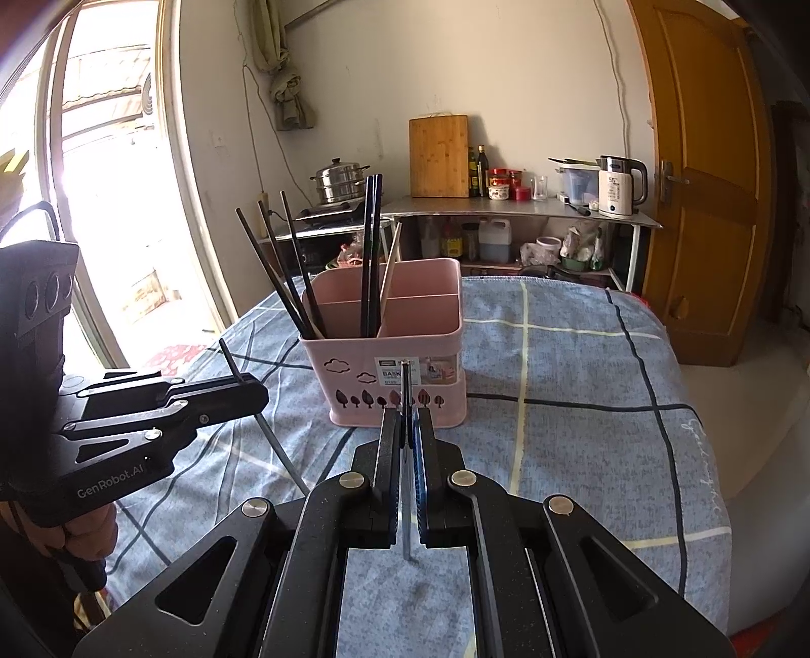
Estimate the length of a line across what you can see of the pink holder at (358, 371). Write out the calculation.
Physical size ~ 13.5 cm
Edges: (305, 349), (461, 342)
Size in pixels = sqrt((461 - 305)**2 + (349 - 342)**2) = 156 px
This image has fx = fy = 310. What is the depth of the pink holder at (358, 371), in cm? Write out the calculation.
Distance from the camera = focal length * physical size / size in pixels = 310 * 13.5 / 156 = 26.8 cm
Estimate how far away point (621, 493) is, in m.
0.190
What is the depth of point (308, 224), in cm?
136.9
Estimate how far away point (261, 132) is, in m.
1.234
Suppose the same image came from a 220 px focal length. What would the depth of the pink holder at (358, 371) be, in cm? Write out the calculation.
Distance from the camera = focal length * physical size / size in pixels = 220 * 13.5 / 156 = 19.0 cm
